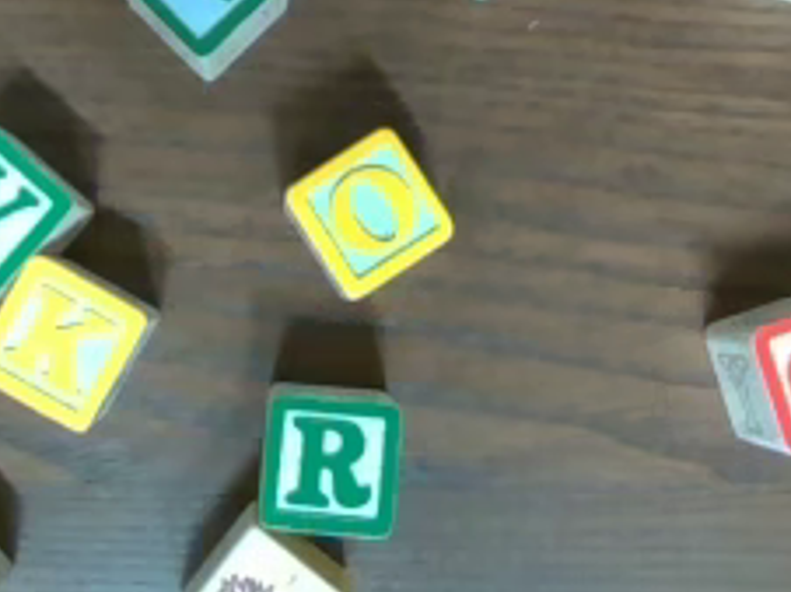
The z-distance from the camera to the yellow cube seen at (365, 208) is 25.9 centimeters.
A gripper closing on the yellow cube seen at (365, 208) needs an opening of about 2.9 centimeters.
